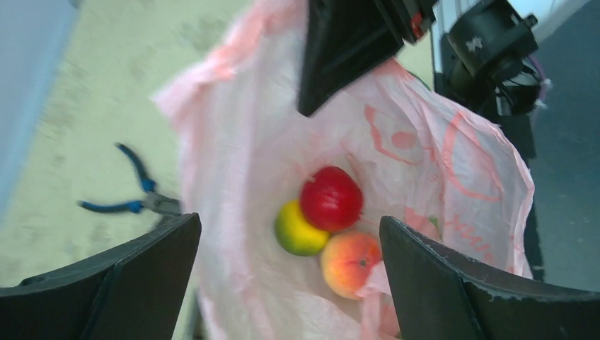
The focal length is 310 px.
Tell me which way, left or right, the TCP should go for the red fruit seen at (330, 193).
Right.

What is the projected distance from the fingertips to the smooth peach seen at (351, 255) along the approach direction, in cm?
8.0 centimeters.

Along the approach vector, what's the offset from the TCP to the bag seen at (440, 143), in cm?
7.9 centimeters.

How far to the side of the end effector does the bag seen at (440, 143) lie, in cm?
Right by 10.5 centimeters.

How much reach is still needed along the approach axis to get level with the red fruit seen at (330, 193), in cm?
11.6 centimeters.

Where does the smooth peach seen at (351, 255) sit laterally compared with the fingertips, in cm?
Right by 6.1 centimeters.

